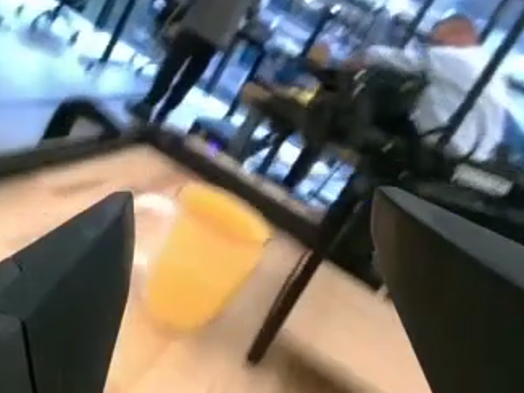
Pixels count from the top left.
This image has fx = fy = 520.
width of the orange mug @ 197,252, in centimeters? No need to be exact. About 7 cm
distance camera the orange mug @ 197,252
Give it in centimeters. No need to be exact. About 40 cm
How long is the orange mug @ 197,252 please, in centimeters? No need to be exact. About 12 cm
